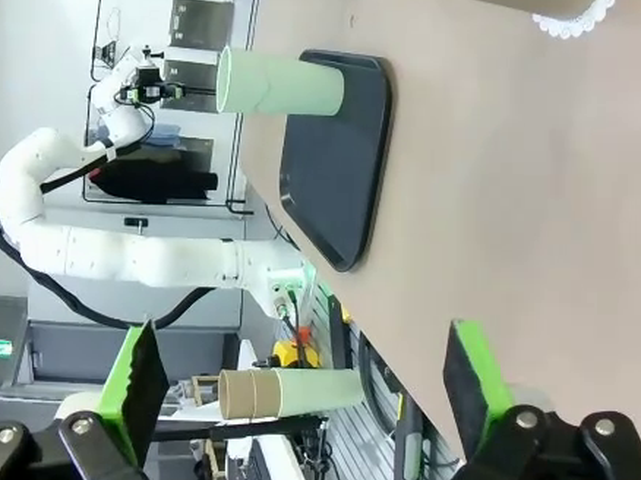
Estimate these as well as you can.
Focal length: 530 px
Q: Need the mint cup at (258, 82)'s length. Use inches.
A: 6.6 inches
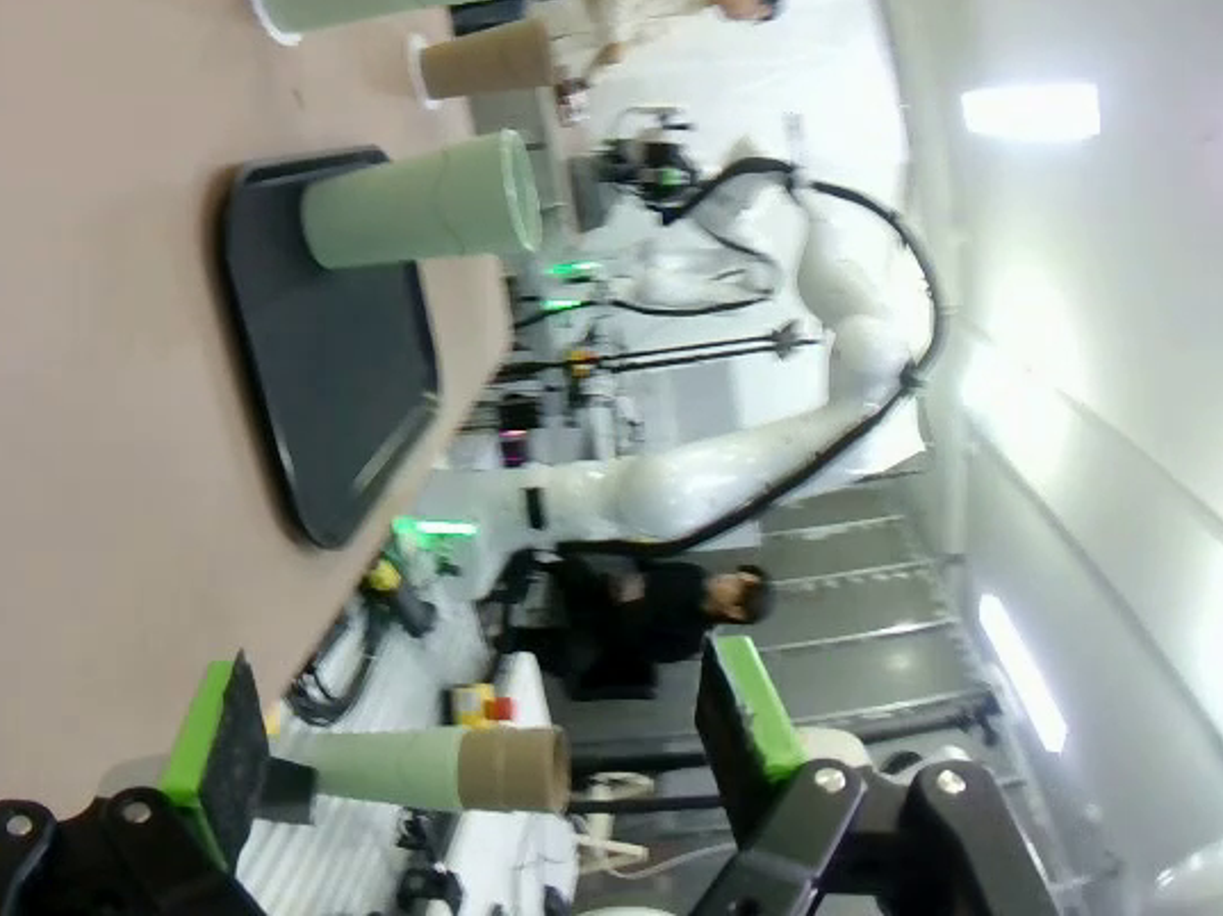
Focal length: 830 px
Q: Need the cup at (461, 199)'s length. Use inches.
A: 6.8 inches
